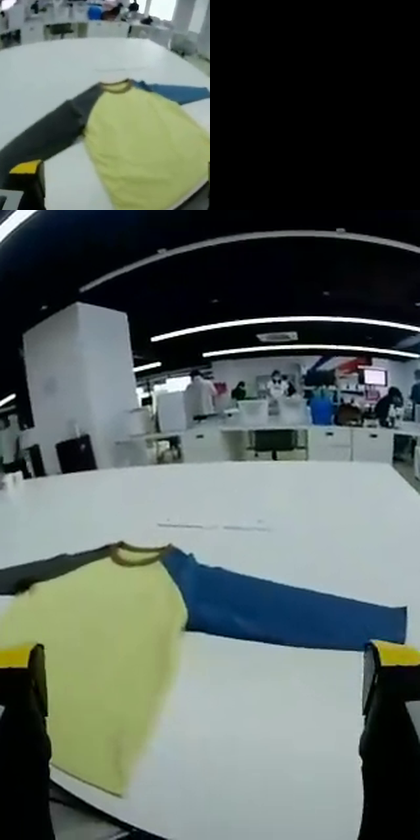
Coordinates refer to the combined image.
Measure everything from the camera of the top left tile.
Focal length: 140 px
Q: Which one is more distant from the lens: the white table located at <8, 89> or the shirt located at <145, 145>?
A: The white table is more distant.
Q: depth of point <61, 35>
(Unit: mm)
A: Looks like 2860mm.
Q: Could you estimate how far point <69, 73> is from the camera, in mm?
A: Depth: 572mm.
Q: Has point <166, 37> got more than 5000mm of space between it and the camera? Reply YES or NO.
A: NO
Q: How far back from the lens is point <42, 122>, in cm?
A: Around 35.8cm.
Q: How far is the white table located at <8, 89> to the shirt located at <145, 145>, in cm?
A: That's roughly 53.5cm.
